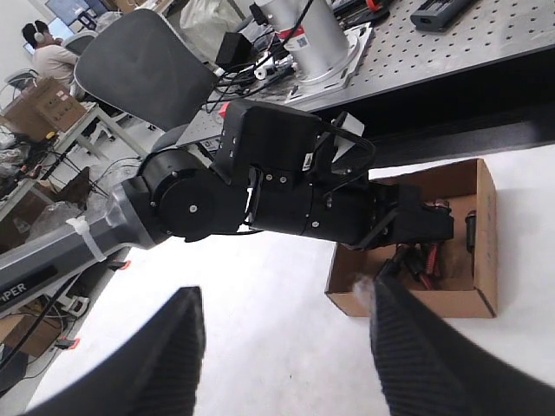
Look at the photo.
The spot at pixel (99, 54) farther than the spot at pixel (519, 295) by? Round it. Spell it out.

four feet

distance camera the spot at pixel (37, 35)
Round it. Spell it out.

ten feet

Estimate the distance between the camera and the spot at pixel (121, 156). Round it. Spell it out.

nine feet

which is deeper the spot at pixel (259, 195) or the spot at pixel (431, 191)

the spot at pixel (431, 191)

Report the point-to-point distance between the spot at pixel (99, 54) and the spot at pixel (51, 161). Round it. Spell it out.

three feet

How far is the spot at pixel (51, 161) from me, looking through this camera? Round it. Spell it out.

seven feet

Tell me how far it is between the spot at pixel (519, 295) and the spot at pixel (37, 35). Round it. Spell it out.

twelve feet

